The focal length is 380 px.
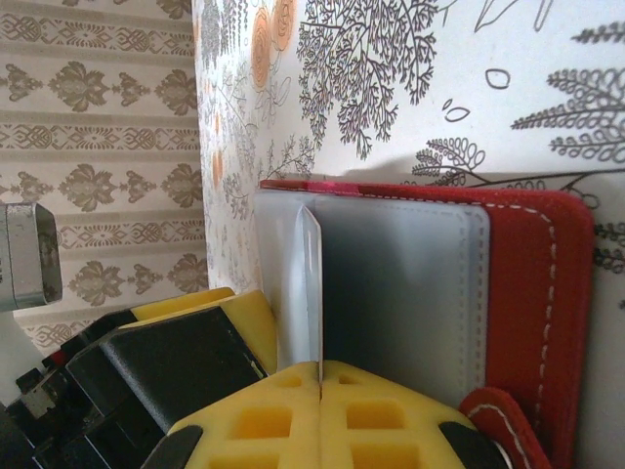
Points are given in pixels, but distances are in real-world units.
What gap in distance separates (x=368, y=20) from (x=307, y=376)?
3.49 inches

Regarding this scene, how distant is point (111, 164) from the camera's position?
55.4cm

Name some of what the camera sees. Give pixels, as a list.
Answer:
- card (308, 293)

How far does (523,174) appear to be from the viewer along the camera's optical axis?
0.194 feet

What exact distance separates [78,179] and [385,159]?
0.572 meters

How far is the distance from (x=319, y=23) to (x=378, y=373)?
4.37 inches

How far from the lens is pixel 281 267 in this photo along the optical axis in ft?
0.466

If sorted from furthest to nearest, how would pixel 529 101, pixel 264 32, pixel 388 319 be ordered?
pixel 264 32 → pixel 388 319 → pixel 529 101

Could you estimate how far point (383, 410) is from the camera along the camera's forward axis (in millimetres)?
71

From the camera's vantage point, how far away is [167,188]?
23.10 inches

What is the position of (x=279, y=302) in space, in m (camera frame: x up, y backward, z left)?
(-0.026, -0.147, 0.014)

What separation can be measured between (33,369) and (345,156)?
5.88 inches

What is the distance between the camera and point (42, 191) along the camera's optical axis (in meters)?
0.524

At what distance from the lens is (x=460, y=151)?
0.072 m

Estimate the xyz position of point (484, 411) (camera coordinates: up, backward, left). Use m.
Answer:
(-0.029, -0.061, -0.027)

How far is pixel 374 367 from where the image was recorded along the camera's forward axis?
3.74 inches

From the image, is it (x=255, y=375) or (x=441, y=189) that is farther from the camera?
(x=255, y=375)

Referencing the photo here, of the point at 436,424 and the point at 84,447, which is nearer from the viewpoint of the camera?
the point at 436,424
